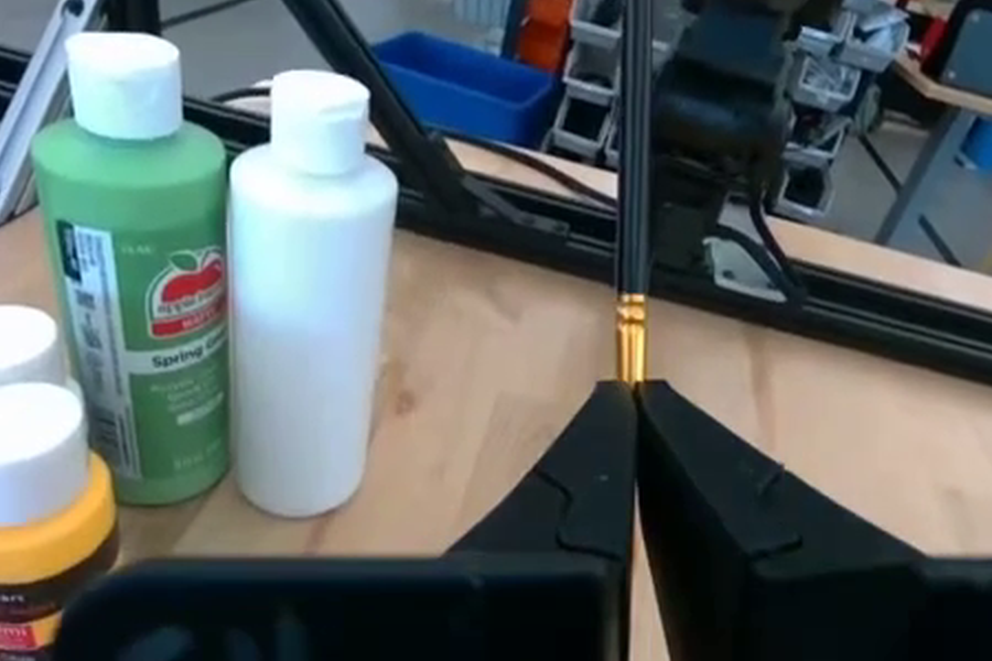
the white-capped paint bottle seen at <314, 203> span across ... 0.05 metres
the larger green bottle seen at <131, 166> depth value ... 0.20 metres
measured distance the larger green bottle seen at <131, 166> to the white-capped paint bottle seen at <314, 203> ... 0.05 metres
